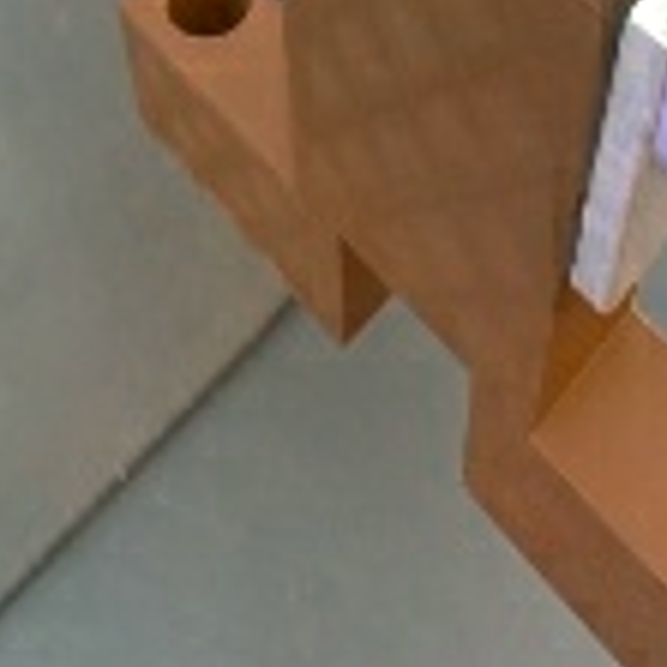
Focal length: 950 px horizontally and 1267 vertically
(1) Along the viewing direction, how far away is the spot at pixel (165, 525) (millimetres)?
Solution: 410 millimetres
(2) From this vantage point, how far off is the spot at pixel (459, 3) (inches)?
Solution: 5.1 inches
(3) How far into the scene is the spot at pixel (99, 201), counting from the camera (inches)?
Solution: 15.9 inches
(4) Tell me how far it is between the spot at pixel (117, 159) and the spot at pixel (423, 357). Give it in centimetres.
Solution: 15.3 centimetres
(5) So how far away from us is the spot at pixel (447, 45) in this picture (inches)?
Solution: 5.4 inches
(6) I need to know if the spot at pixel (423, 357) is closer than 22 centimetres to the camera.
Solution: No
